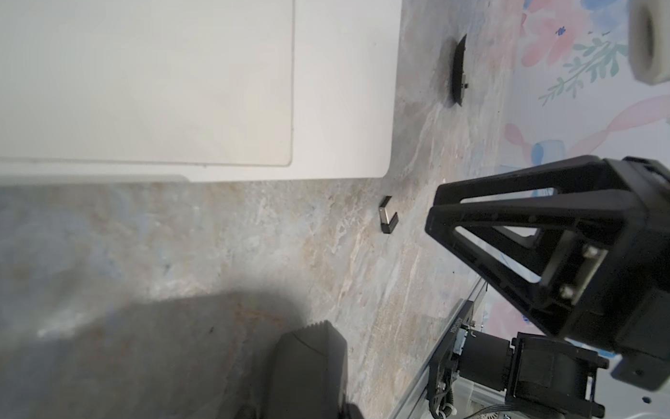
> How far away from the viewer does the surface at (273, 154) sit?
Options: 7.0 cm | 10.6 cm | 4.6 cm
10.6 cm
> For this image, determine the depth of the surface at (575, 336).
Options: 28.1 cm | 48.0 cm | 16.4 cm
16.4 cm
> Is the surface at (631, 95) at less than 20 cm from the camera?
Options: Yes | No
No
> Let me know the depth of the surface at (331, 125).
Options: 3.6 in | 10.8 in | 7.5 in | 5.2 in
5.2 in
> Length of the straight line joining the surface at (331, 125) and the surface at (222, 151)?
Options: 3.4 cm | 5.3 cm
5.3 cm
